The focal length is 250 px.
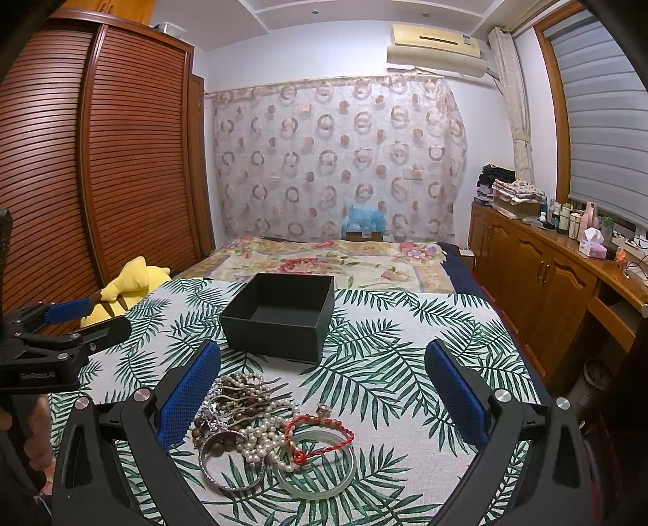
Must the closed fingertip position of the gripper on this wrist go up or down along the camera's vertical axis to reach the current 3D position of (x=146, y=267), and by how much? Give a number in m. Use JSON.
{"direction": "up", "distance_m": 0.056}

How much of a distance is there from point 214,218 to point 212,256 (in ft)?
3.939

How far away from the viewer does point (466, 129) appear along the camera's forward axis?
1.636 meters

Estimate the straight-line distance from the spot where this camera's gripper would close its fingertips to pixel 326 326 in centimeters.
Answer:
20.5

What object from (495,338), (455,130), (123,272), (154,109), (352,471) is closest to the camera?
(352,471)

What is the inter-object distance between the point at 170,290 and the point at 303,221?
72.26 inches

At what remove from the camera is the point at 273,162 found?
2052 millimetres

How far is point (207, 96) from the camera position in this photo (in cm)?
183.0

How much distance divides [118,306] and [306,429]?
2.361 ft

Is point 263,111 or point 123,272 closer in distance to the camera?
point 123,272

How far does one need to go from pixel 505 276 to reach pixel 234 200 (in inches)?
94.02

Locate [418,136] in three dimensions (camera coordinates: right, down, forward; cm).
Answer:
(80.9, -114.5, 176.2)

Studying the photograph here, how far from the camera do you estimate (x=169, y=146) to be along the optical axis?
1033 millimetres

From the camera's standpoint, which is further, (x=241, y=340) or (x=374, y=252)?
(x=374, y=252)

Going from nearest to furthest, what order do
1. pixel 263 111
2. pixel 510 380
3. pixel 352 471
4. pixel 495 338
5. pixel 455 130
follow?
1. pixel 352 471
2. pixel 510 380
3. pixel 495 338
4. pixel 455 130
5. pixel 263 111

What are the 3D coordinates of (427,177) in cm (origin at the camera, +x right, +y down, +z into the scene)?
(89.4, -81.0, 188.0)

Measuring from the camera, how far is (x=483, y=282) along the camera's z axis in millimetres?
1716

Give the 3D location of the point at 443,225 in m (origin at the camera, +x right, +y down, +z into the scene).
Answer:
(1.070, -0.417, 2.000)

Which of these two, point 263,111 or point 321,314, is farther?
point 263,111

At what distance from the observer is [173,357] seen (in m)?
0.294

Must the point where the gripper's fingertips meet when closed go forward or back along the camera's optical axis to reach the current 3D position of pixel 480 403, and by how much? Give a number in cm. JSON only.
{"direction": "back", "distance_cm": 6.9}

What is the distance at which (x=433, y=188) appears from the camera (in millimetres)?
1903

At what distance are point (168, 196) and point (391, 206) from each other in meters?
1.720

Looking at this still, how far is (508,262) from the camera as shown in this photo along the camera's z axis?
1328mm

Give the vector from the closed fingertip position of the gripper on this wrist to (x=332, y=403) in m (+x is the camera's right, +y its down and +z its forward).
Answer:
(0.009, 0.101, 0.108)

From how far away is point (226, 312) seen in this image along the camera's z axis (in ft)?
1.010

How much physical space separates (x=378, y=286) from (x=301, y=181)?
141.3 cm
